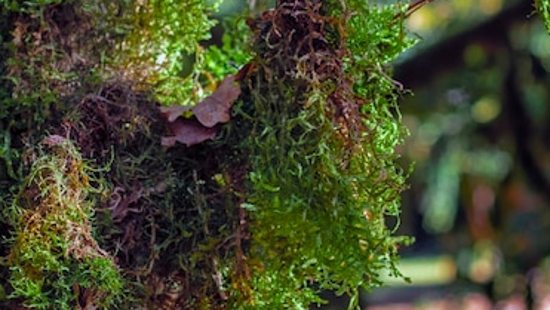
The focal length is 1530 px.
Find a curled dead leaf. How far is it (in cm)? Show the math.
Position in the image: (200, 114)
Opposite edges: (162, 144), (239, 88)
Size in pixels = √((239 − 162)² + (144 − 88)²) = 95 px
True size ≈ 5.8 cm
Distance = focal length × true size ÷ size in pixels = 1530 × 5.8 ÷ 95 = 93.4 cm
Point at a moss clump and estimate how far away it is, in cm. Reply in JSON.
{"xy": [297, 199], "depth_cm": 88.2}
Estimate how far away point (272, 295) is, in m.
0.920
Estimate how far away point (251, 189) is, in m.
0.900
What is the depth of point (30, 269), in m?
0.886
